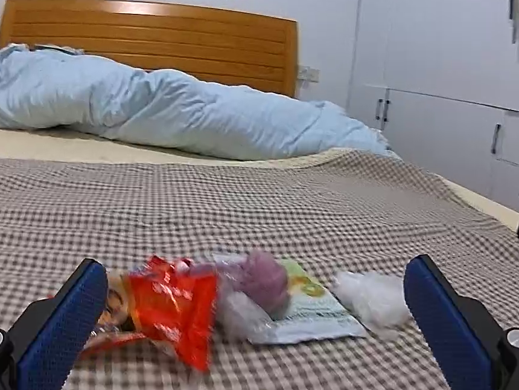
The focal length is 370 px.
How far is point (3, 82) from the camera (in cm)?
114.8
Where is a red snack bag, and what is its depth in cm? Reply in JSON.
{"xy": [169, 308], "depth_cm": 26.8}
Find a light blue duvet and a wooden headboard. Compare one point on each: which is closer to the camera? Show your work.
Light blue duvet: at (163, 114), depth ≈ 102.5 cm
Wooden headboard: at (151, 35), depth ≈ 194.8 cm
Compare the depths: 102.5 < 194.8
Answer: light blue duvet
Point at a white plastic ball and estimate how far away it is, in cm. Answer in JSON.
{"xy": [371, 295], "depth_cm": 36.9}
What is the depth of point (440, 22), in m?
1.594
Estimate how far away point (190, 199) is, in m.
0.675
